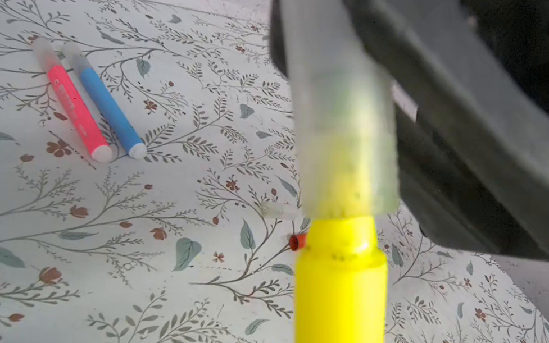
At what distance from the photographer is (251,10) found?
72.4 cm

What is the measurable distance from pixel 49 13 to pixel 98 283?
0.30m

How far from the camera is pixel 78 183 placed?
12.74 inches

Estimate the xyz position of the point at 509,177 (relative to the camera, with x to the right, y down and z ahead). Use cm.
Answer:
(4.0, 0.1, 5.9)

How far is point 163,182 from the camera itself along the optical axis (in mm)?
361

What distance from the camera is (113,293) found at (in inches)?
10.72

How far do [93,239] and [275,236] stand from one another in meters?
0.15

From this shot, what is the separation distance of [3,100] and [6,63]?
0.05m

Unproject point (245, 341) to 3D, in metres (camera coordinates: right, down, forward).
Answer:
(-0.022, 0.123, 0.284)

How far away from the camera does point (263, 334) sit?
0.29 m

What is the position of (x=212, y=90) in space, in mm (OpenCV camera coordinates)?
(-70, -88, 495)

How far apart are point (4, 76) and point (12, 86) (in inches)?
0.47

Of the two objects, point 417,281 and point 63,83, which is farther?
point 417,281

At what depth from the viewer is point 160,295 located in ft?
0.93

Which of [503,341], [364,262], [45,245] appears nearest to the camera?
[364,262]

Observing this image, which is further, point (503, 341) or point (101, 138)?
point (503, 341)

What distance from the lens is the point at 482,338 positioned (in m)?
0.40

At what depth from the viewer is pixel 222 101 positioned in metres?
0.49

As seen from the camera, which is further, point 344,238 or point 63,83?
point 63,83

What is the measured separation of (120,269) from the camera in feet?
0.94

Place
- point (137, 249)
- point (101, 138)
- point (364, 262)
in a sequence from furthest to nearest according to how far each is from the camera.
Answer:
1. point (101, 138)
2. point (137, 249)
3. point (364, 262)

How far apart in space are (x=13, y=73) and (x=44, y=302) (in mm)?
208

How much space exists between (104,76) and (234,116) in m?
0.13
